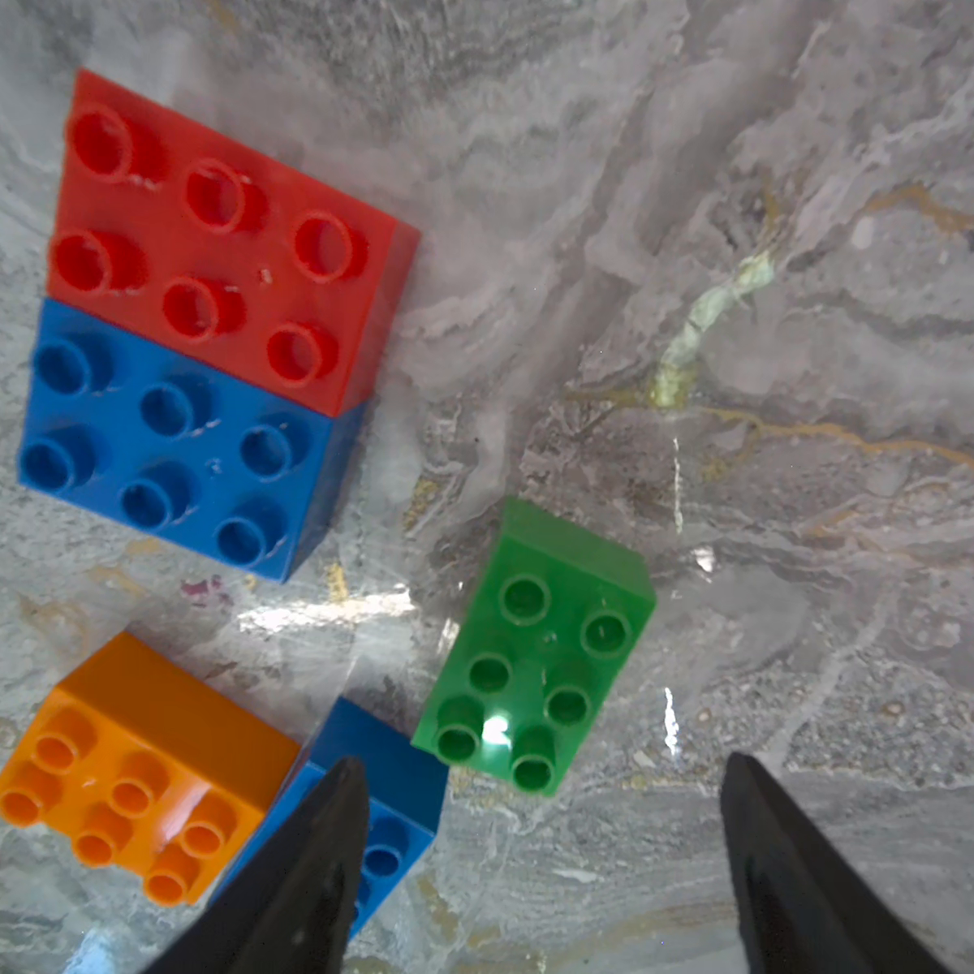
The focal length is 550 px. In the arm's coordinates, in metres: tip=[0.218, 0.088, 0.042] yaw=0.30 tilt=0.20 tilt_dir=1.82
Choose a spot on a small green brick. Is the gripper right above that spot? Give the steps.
Small green brick: at (563, 603)
Spot straight below the gripper: (542, 743)
Offset right in the picture ≈ 0.003 m
Offset up in the picture ≈ 0.027 m
Picture right, in the arm's axes = (cos(yaw), sin(yaw)) = (cos(0.30), sin(0.30)) = (0.955, 0.296)
Picture up, in the arm's axes = (-sin(yaw), cos(yaw)) = (-0.296, 0.955)
Move = offset right × picture right + offset up × picture up = 0.003 × (0.955, 0.296) + 0.027 × (-0.296, 0.955) = (-0.005, 0.027) m
Target = tip + move = (0.218, 0.088) + (-0.005, 0.027) = (0.213, 0.115) m
Length of the move = √((-0.005)² + 0.027²) = 0.027 m
Lined up (within 0.02 m)? 0.027 ≥ 0.02, so no
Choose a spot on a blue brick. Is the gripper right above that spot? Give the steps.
Blue brick: at (162, 444)
Spot straight below the gripper: (542, 743)
Offset right in the picture ≈ -0.066 m
Offset up in the picture ≈ 0.054 m
Picture right, in the arm's axes = (cos(yaw), sin(yaw)) = (cos(0.30), sin(0.30)) = (0.955, 0.296)
Picture up, in the arm's axes = (-sin(yaw), cos(yaw)) = (-0.296, 0.955)
Move = offset right × picture right + offset up × picture up = -0.066 × (0.955, 0.296) + 0.054 × (-0.296, 0.955) = (-0.079, 0.032) m
Target = tip + move = (0.218, 0.088) + (-0.079, 0.032) = (0.139, 0.120) m
Length of the move = √((-0.079)² + 0.032²) = 0.085 m
Lined up (within 0.02 m)? 0.085 ≥ 0.02, so no
